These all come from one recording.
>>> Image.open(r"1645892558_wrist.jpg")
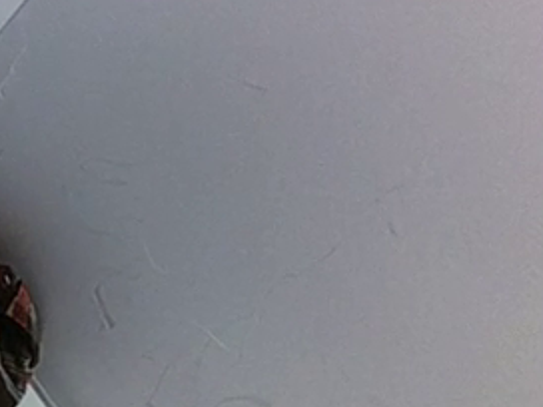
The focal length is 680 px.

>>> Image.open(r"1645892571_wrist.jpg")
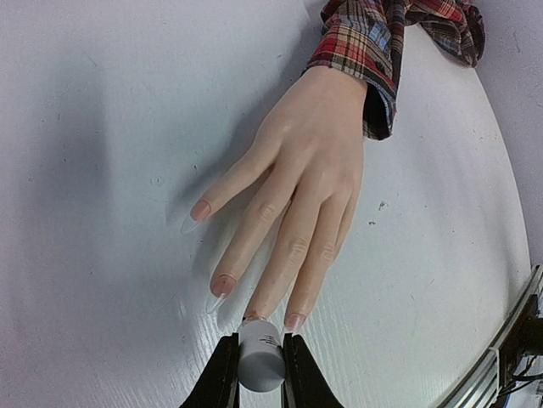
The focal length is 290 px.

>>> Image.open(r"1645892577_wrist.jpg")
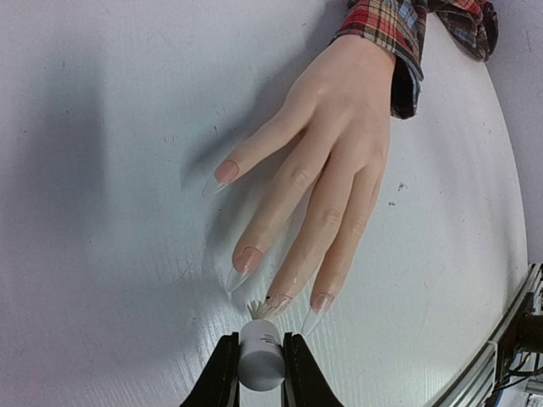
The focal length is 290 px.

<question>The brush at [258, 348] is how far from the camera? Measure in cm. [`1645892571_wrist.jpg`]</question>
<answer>~7.8 centimeters.</answer>
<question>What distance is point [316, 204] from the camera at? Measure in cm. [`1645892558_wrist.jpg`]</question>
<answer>~59.8 centimeters.</answer>
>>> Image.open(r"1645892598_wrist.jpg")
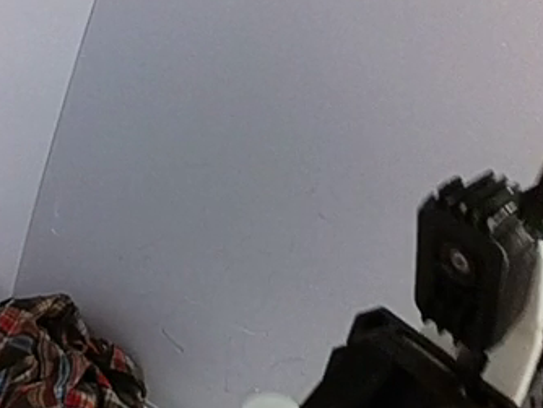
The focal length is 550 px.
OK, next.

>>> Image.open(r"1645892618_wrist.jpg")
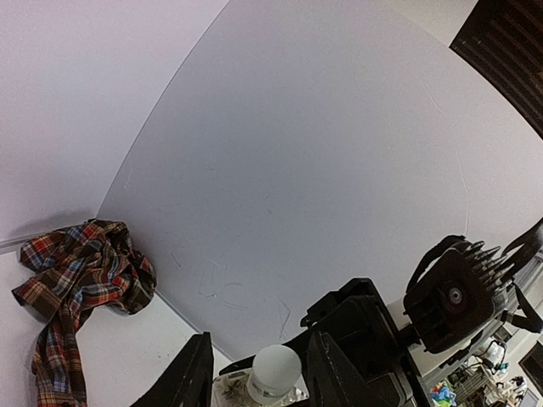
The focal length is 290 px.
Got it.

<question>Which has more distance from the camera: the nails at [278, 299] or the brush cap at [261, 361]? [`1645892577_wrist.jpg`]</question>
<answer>The nails.</answer>
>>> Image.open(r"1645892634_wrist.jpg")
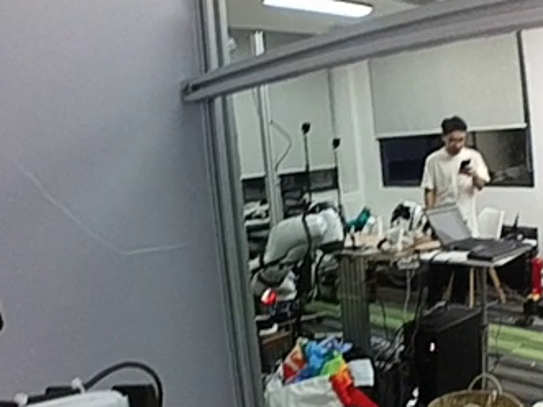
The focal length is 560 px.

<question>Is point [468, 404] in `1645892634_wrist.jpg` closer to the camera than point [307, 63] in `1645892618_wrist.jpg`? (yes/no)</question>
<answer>No.</answer>
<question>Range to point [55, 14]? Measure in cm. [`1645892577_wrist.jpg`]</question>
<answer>~11.6 centimeters.</answer>
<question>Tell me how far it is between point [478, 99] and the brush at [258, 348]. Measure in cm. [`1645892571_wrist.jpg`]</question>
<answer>~55.1 centimeters.</answer>
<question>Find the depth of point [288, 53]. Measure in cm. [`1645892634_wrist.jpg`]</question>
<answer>~54.7 centimeters.</answer>
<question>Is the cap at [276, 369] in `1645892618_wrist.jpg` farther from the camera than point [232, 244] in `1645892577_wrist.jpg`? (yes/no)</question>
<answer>No.</answer>
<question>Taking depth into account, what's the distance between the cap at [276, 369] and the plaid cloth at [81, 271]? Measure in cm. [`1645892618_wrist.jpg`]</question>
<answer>~58.5 centimeters.</answer>
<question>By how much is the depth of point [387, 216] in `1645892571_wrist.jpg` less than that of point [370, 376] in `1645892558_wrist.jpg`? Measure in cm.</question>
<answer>36.5 centimeters.</answer>
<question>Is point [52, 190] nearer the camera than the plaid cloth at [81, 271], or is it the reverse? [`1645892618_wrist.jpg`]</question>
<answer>The plaid cloth at [81, 271].</answer>
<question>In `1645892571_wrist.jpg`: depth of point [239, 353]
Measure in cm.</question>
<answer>~8.0 centimeters.</answer>
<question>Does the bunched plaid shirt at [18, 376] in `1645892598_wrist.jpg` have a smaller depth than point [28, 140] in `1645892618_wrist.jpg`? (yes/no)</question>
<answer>No.</answer>
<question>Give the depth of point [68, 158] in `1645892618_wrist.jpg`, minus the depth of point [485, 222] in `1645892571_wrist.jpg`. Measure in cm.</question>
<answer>26.3 centimeters.</answer>
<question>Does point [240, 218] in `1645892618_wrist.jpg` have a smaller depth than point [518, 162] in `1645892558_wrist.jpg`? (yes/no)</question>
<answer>No.</answer>
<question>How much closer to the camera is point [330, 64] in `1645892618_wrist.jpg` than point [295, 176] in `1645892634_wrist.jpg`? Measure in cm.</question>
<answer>493.0 centimeters.</answer>
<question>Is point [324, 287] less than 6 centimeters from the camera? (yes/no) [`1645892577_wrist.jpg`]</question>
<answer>No.</answer>
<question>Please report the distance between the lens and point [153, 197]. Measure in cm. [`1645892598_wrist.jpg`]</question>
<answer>~77.0 centimeters.</answer>
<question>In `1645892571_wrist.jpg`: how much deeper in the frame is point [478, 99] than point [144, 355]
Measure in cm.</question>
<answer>~26.4 centimeters.</answer>
